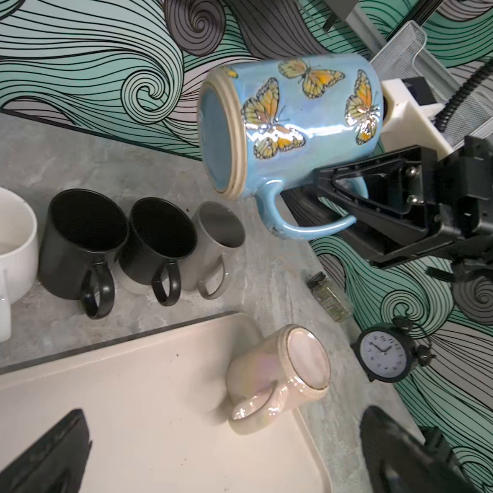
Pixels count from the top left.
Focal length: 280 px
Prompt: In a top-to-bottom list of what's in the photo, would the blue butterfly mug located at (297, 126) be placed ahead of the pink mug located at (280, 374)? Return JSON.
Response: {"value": "yes"}

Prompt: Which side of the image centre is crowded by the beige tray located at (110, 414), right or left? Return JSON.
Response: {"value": "left"}

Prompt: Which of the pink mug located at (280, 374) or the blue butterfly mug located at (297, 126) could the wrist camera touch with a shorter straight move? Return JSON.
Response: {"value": "the blue butterfly mug"}

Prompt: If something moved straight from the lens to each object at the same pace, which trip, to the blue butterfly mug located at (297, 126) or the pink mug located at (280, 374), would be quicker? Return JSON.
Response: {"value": "the blue butterfly mug"}

